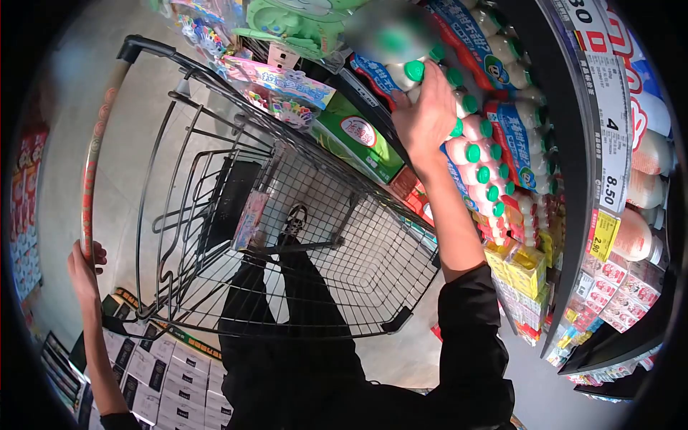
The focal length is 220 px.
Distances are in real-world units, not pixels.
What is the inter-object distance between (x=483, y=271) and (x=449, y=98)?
24.5 centimetres

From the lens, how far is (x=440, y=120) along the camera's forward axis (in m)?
0.26

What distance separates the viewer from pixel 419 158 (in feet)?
0.95

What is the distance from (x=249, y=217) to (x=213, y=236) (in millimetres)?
153

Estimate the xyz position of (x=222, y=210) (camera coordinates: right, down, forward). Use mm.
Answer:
(-271, -17, 427)

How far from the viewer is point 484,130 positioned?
0.31 meters

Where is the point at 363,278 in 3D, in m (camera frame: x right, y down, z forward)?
(0.061, 0.219, 0.779)

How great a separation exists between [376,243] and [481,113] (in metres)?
0.54

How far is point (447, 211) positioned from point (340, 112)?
16.58 inches

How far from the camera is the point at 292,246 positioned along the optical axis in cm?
71.8

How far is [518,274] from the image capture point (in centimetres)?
44.7

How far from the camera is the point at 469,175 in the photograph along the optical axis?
35.4cm

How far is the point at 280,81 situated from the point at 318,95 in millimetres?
65

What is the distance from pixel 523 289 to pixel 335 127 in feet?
2.45

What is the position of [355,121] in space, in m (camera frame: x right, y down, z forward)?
(0.026, -0.271, 0.577)

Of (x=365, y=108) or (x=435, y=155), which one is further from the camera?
(x=365, y=108)

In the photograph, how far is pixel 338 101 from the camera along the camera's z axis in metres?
0.55

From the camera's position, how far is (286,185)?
2.146 feet

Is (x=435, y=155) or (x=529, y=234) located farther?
(x=529, y=234)

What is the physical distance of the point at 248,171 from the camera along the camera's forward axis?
18.76 inches
